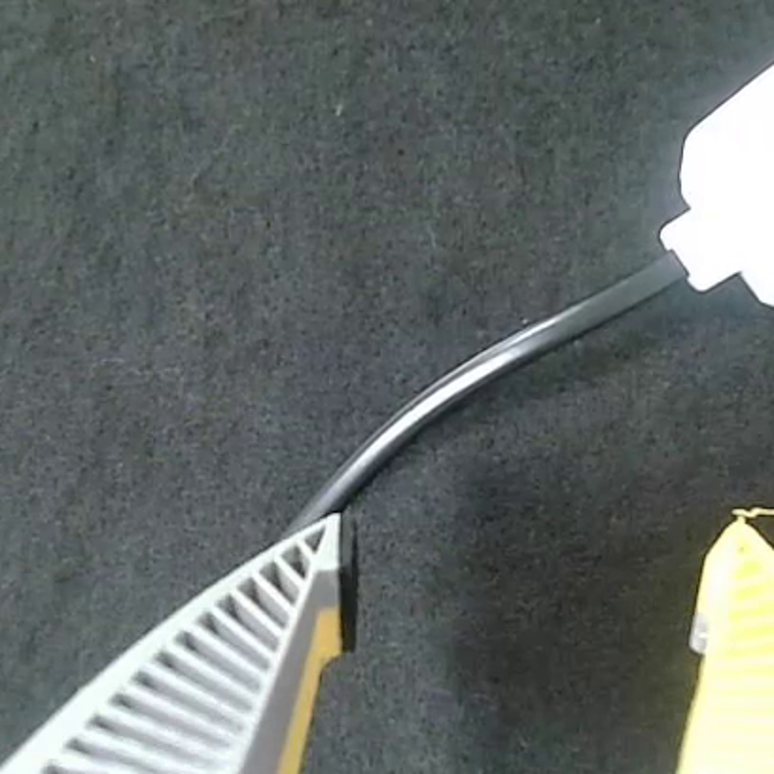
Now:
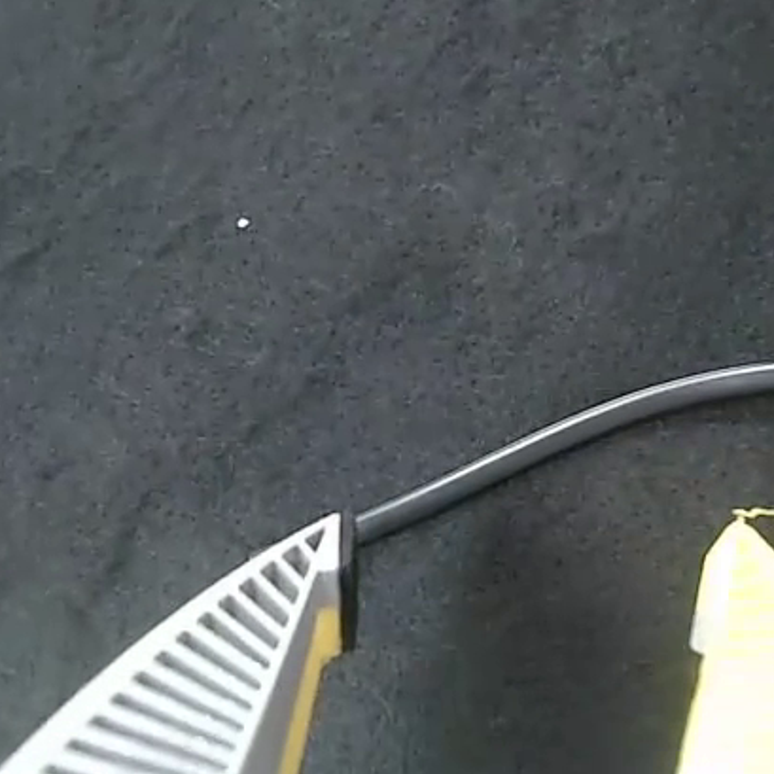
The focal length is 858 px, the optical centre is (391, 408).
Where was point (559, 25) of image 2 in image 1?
[152, 180]
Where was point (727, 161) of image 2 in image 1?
[328, 238]
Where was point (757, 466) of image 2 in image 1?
[452, 493]
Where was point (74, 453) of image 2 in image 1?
out of view
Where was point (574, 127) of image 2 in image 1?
[196, 262]
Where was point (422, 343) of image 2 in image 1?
[142, 505]
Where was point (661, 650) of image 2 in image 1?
[437, 697]
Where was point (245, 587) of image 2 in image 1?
on the gripper
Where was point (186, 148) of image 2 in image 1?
out of view
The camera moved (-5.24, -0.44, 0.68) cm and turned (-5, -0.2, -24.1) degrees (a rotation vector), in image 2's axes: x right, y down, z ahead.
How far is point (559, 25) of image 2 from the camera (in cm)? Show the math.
Same point in image 1: (152, 180)
Lens distortion: small
With the camera's turn undone = (152, 180) rotated by (5, 0.2, 24.1) degrees = (281, 19)
Parallax in x = 281 - 559 = -278 px
Pixels from centre = 281 - 391 = -110 px
Depth = (focal length * move right - pixels from centre * move ahead) / parallax = (858 * (-5.24) - (-110) * 0.68) / (-278) = (-4495.92 - (-74.8)) / (-278) = -4421.12 / (-278) = 15.9 cm
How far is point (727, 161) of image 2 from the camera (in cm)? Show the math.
Same point in image 1: (328, 238)
Lens distortion: small
With the camera's turn undone = (328, 238) rotated by (5, 0.2, 24.1) degrees = (422, 150)
Parallax in x = 422 - 727 = -305 px
Pixels from centre = 422 - 391 = 31 px
Depth = (focal length * move right - pixels from centre * move ahead) / parallax = (858 * (-5.24) - 31 * 0.68) / (-305) = (-4495.92 - 21.08) / (-305) = -4517 / (-305) = 14.8 cm
